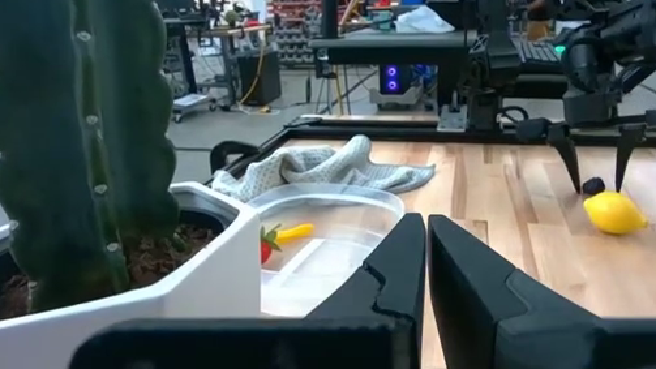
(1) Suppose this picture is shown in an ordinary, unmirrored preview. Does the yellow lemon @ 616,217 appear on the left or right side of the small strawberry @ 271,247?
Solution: Right.
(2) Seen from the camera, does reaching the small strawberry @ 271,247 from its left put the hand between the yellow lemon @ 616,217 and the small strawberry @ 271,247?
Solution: No.
